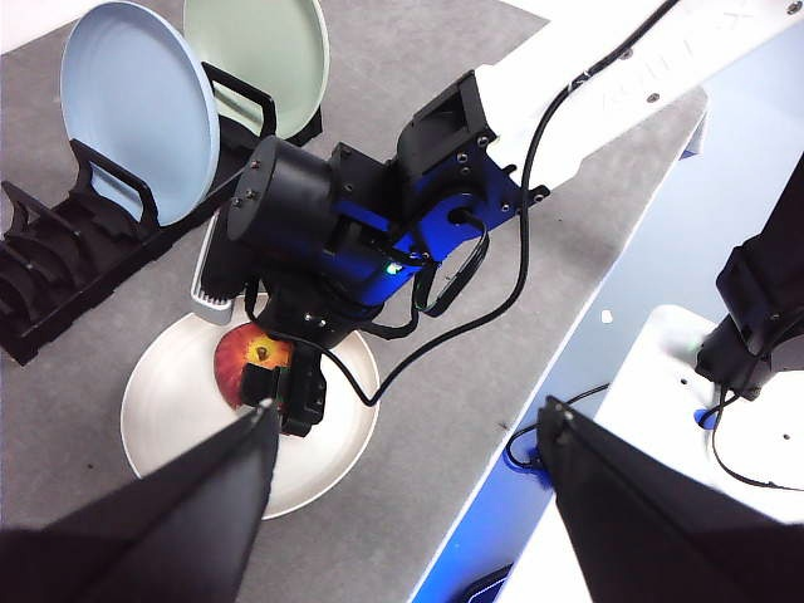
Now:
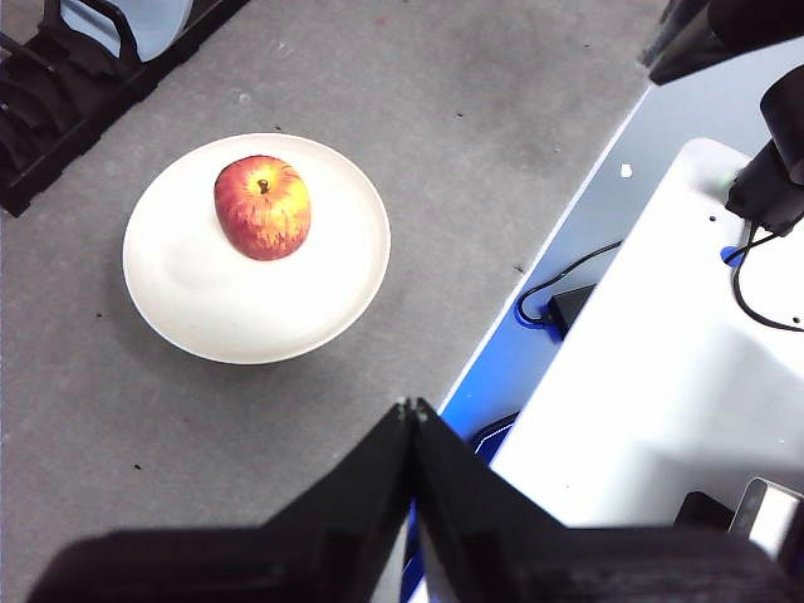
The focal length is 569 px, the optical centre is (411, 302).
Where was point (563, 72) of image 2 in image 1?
[540, 242]
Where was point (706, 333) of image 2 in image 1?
hidden
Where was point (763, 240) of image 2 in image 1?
[733, 404]
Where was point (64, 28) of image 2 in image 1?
[93, 194]
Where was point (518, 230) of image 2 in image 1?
[501, 387]
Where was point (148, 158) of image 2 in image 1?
[156, 312]
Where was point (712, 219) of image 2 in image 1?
[684, 382]
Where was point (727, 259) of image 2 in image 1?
[701, 420]
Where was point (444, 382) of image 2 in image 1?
[429, 545]
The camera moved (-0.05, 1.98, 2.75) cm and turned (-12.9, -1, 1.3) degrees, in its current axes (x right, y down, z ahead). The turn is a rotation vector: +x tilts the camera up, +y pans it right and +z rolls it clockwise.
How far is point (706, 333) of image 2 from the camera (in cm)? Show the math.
Same point in image 1: hidden, so can't triangulate
Estimated depth ~ 45.1 cm
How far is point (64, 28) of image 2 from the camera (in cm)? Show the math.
Same point in image 1: (93, 194)
Lens distortion: small
Corrected for the turn = (93, 194) rotated by (12.9, 1, -1.3) degrees = (80, 63)
Parallax in y = 63 - 28 = 35 px
Pixels from centre = 63 - 302 = -239 px
Depth = (focal length * move down - pixels from centre * move ahead) / parallax = (569 * 1.98 - (-239) * 2.75) / 35 = (1126.62 - (-657.25)) / 35 = 1783.87 / 35 = 51.0 cm
